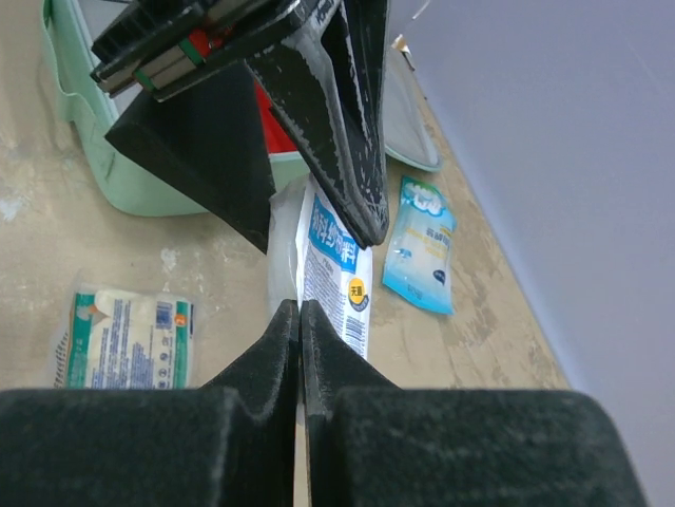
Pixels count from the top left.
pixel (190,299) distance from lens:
36.7 centimetres
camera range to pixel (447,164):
65.6 centimetres
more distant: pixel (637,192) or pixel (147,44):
pixel (637,192)
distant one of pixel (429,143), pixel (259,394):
pixel (429,143)
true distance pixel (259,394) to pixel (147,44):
9.9 centimetres
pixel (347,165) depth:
13.7 centimetres
